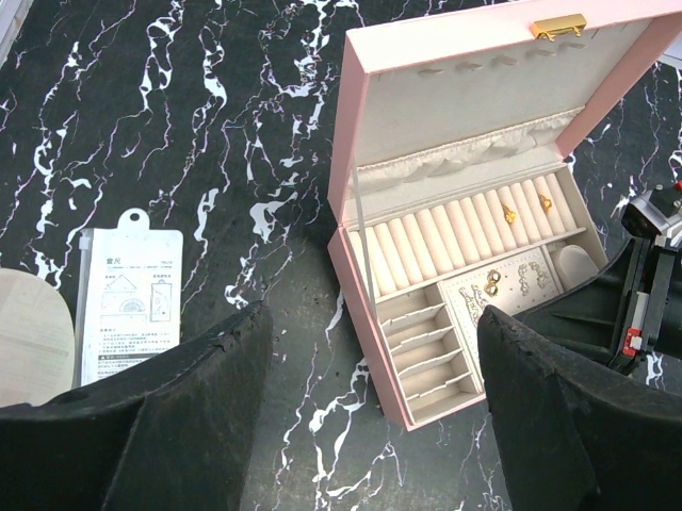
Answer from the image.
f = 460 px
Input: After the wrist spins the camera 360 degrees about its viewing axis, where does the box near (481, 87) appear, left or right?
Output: Right
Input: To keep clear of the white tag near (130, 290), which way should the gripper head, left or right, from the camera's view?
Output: Right
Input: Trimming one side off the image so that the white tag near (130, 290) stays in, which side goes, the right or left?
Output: Right
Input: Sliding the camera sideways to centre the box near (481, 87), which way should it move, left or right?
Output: Right
